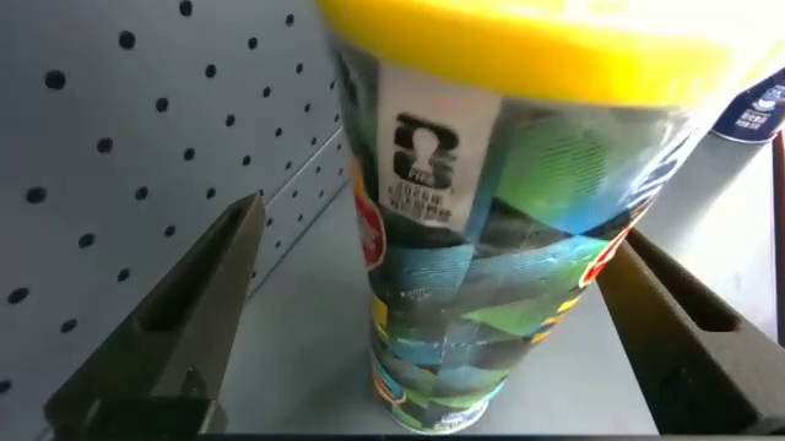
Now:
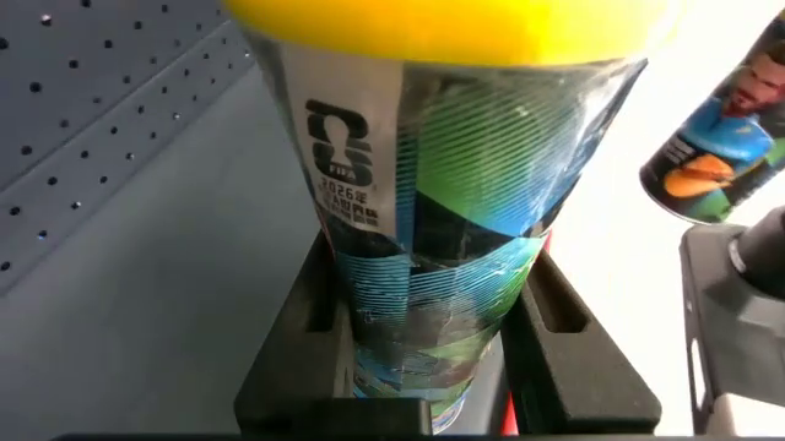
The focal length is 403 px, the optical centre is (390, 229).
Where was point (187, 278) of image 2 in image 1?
[370, 370]
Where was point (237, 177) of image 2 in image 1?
hidden
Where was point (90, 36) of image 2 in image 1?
[291, 99]
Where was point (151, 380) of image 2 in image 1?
out of view
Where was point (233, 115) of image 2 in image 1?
hidden
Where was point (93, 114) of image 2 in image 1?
[281, 179]
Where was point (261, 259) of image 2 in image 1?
hidden
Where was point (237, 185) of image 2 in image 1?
hidden
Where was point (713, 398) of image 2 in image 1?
out of view
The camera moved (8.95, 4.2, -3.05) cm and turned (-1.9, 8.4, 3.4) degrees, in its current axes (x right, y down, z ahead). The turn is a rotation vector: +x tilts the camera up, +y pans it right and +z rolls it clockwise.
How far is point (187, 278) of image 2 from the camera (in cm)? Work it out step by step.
Match in image 1: (370, 370)
Lens distortion: small
Without the rotation = (370, 370) rotated by (1.9, -8.4, -3.4) degrees = (319, 360)
Shift in x = 319 - 187 = 132 px
Pixels from centre = 319 - 390 = -71 px
Depth = (focal length * move right - pixels from centre * move ahead) / shift = (403 * 8.95 - (-71) * (-3.05)) / 132 = (3606.85 - 216.55) / 132 = 3390.3 / 132 = 25.7 cm
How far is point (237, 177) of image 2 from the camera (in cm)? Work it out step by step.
Match in image 1: hidden, so can't triangulate
Depth by eye: about 30.9 cm
